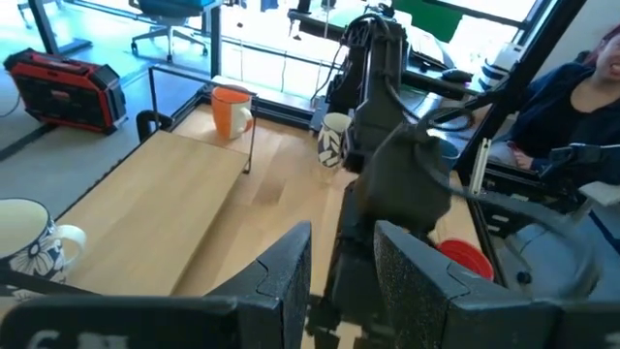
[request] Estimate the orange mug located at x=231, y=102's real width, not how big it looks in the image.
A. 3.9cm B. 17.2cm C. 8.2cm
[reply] C.
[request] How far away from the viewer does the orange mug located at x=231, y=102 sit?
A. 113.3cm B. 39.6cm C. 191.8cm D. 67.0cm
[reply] D.
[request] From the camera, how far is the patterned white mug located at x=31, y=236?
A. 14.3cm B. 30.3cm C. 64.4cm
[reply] B.
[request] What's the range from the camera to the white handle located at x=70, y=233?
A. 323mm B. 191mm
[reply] A.
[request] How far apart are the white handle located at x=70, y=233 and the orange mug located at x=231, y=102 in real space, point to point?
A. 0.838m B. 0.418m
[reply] B.
